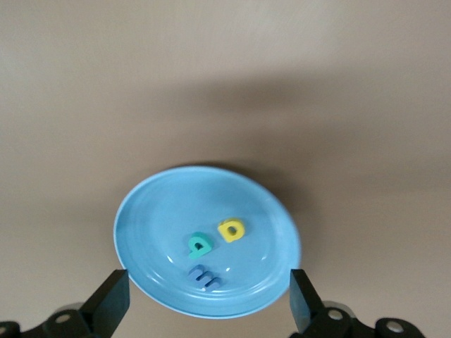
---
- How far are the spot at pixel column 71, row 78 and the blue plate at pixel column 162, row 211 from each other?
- Approximately 15.5 cm.
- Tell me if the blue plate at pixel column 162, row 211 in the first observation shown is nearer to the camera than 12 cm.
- No.
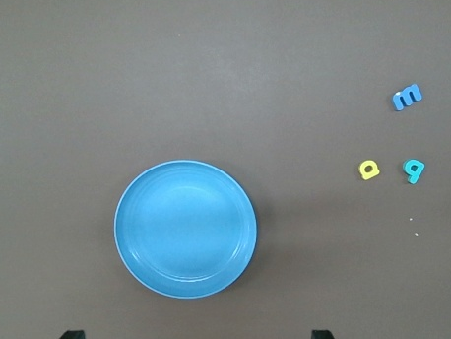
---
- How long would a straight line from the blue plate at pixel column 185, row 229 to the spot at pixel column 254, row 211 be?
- Approximately 10.2 cm.
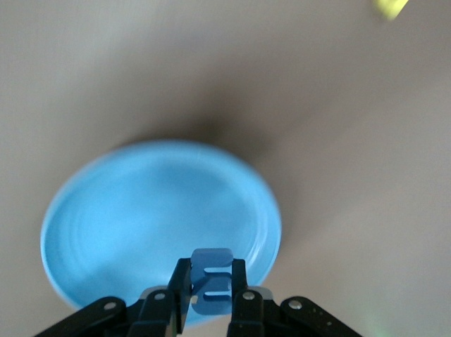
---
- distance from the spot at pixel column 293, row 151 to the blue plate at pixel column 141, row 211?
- Approximately 14.2 cm.
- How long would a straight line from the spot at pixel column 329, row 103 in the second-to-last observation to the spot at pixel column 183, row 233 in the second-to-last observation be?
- Approximately 27.2 cm.
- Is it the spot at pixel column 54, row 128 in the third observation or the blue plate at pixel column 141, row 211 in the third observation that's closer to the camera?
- The spot at pixel column 54, row 128 in the third observation.
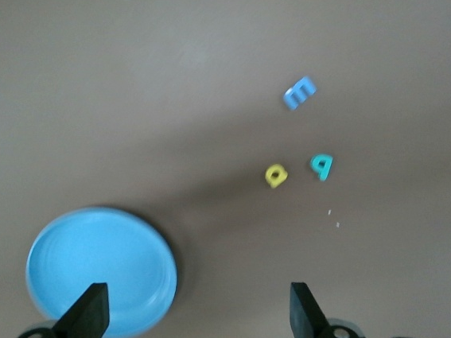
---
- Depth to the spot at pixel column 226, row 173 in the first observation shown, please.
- Approximately 24.8 cm.
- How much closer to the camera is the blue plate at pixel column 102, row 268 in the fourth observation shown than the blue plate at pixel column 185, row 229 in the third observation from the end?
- 11.6 cm.
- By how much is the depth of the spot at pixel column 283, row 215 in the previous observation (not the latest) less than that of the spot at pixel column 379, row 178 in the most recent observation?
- 15.3 cm.
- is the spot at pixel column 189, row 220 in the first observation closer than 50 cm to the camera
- Yes.
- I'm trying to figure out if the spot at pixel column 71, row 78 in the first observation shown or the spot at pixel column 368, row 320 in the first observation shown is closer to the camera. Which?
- The spot at pixel column 71, row 78 in the first observation shown.
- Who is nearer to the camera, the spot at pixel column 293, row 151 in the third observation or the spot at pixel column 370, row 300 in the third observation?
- The spot at pixel column 293, row 151 in the third observation.
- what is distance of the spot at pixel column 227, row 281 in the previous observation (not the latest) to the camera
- Approximately 14.4 cm.
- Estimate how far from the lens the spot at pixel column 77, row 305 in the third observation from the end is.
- Approximately 56.1 cm.
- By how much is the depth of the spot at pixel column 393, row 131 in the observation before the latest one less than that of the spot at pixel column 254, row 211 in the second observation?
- 28.7 cm.
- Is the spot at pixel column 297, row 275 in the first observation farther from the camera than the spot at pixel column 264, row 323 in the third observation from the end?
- No.
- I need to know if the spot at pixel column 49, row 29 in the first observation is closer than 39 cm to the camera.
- Yes.
